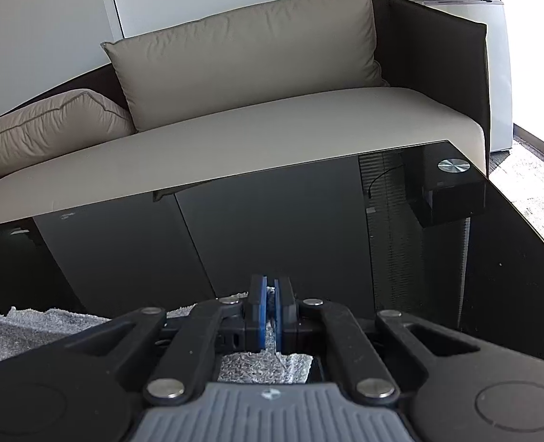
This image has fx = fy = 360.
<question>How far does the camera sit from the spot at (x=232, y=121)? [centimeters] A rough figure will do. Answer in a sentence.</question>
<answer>In camera coordinates, the spot at (x=232, y=121) has a depth of 93 cm.</answer>
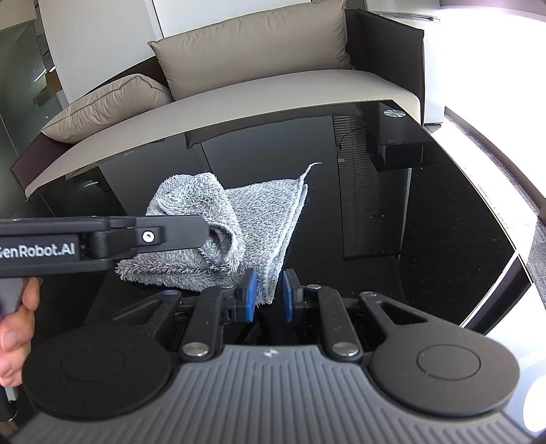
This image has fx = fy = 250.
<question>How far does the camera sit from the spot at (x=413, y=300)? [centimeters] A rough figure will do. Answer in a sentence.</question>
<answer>In camera coordinates, the spot at (x=413, y=300) has a depth of 14 cm.</answer>
